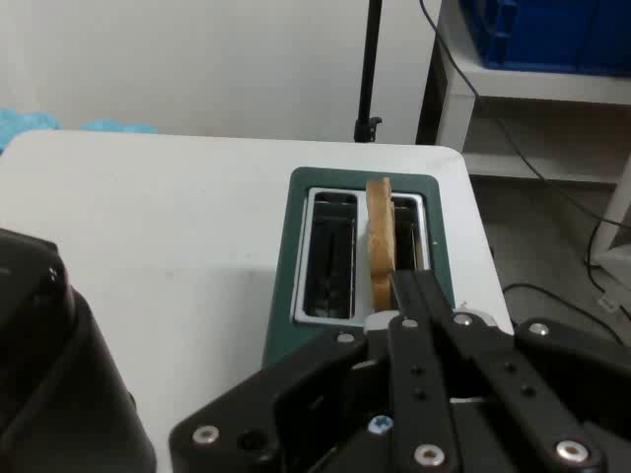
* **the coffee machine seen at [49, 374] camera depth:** 297 mm
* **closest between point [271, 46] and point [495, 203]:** point [271, 46]
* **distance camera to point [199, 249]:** 665 mm
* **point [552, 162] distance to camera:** 1340 mm
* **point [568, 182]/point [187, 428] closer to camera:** point [187, 428]
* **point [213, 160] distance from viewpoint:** 790 mm
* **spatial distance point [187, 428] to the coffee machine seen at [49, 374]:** 216 mm
